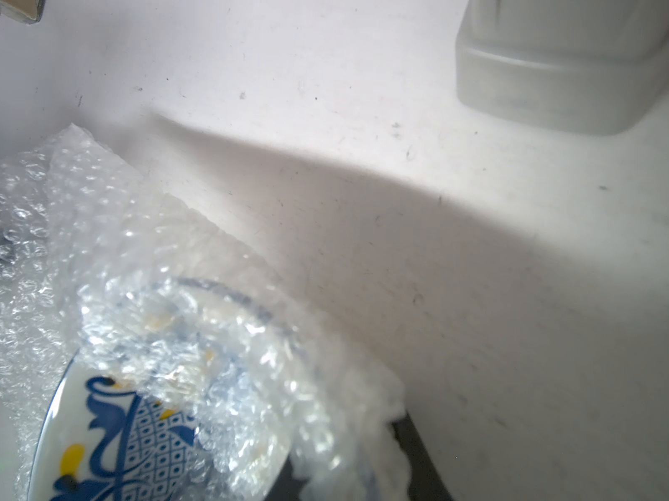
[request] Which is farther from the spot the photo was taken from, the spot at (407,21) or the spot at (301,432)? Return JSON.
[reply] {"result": "spot at (407,21)"}
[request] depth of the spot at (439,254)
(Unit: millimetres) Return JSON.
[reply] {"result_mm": 93}
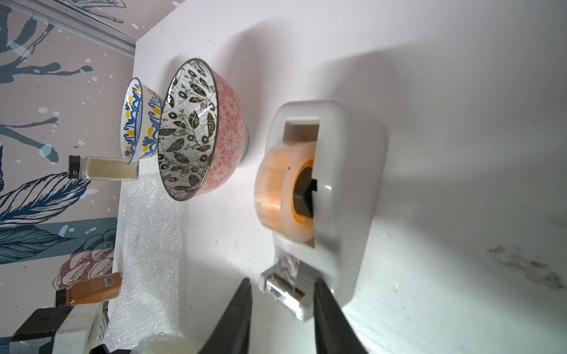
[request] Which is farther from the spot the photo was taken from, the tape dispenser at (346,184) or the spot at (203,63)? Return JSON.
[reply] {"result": "spot at (203,63)"}
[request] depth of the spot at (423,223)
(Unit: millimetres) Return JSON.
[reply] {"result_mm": 108}
